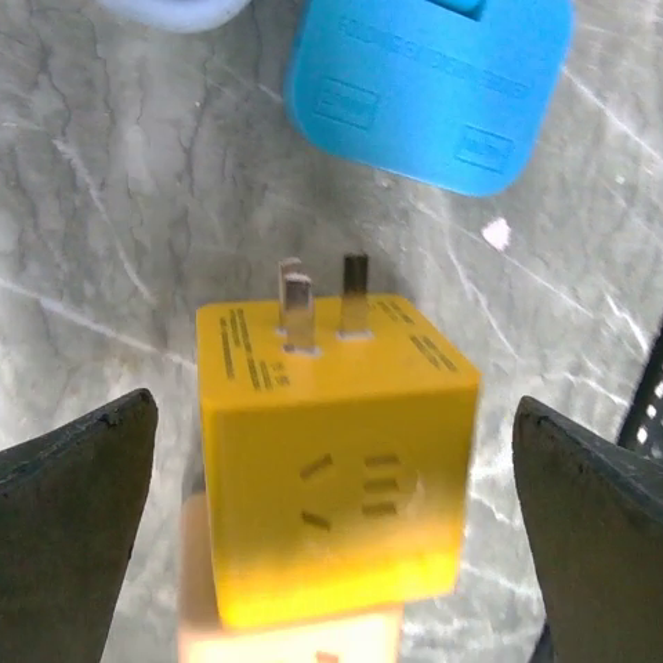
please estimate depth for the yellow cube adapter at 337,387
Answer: 12.1 cm
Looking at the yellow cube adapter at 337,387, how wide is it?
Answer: 5.6 cm
